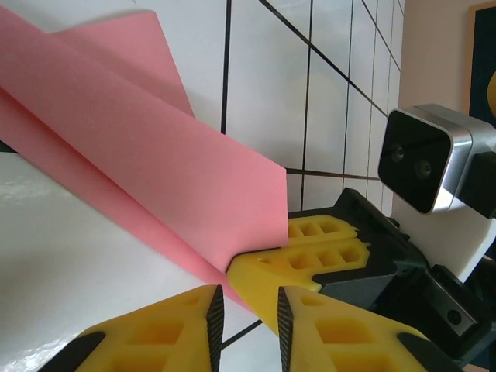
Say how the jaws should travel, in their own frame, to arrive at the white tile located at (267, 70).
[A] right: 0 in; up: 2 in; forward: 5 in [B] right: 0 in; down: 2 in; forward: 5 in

A

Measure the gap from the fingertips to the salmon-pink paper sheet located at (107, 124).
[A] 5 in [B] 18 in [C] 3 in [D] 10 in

C

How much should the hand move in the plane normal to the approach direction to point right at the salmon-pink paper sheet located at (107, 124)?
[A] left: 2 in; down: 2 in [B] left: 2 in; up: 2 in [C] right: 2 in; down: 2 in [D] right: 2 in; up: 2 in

B

